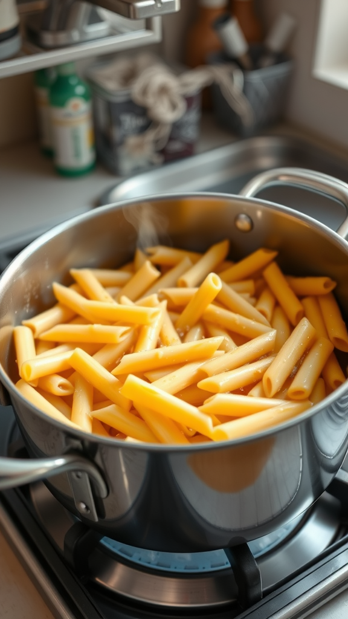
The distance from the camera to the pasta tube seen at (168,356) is 563 mm.
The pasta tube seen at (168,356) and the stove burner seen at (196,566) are 119 mm apart.
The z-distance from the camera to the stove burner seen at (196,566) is 547 mm.
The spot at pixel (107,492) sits 501 mm from the camera.
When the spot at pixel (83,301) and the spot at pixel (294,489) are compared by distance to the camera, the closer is the spot at pixel (294,489).
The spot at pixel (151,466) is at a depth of 481 mm.
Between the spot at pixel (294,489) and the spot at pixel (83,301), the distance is 185 mm.
